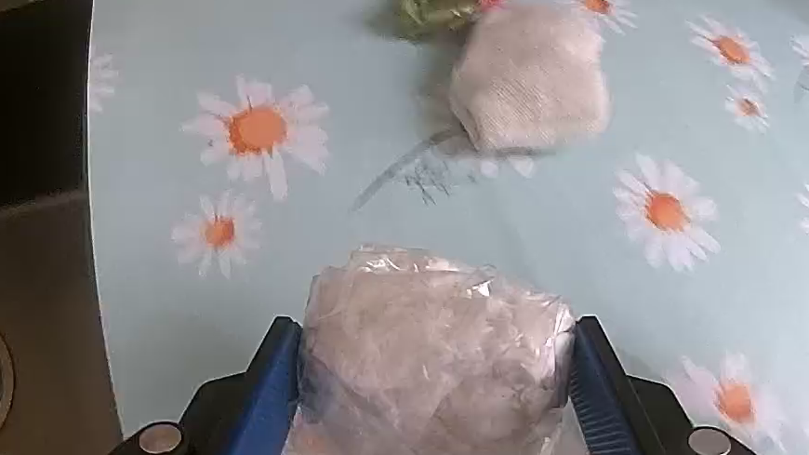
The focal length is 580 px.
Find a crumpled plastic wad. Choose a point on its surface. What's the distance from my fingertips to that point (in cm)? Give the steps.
Where the fingertips would meet: at (438, 337), depth ≈ 13.1 cm
Crumpled plastic wad: at (433, 376), depth ≈ 9.4 cm
Ahead = object depth - fingertip depth = 9.4 - 13.1 = -3.7 cm
Right of the fingertips ≈ -0.1 cm
Down from the fingertips ≈ -0.3 cm
Distance = sqrt(ahead^2 + right^2 + down^2) = sqrt((-3.7)^2 + (-0.1)^2 + (-0.3)^2) = 3.7 cm
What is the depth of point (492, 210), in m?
0.248
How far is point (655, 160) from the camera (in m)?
0.281
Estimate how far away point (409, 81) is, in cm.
27.7
